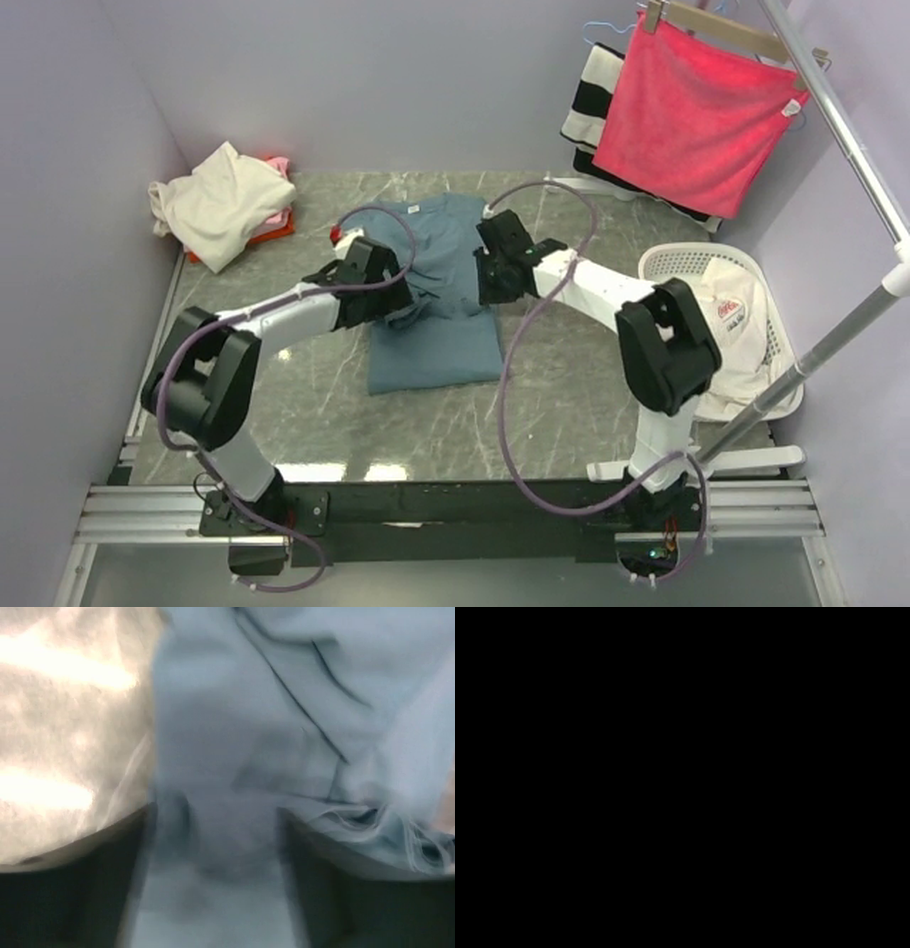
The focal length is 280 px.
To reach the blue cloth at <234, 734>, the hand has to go right.
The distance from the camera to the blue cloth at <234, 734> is 167 mm.
